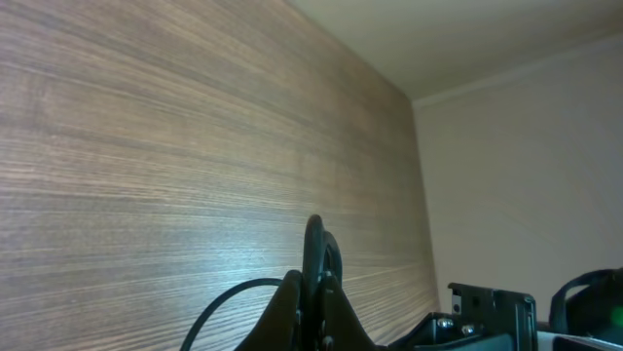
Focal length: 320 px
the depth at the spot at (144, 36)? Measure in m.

Depth: 0.353 m.

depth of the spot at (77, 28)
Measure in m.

0.302 m, roughly.

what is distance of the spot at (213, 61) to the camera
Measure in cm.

About 42.4 cm from the camera.

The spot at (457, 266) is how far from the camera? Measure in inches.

I'd say 34.8 in.

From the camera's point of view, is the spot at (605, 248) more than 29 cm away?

Yes.

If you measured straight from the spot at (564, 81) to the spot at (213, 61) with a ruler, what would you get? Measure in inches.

33.1 in

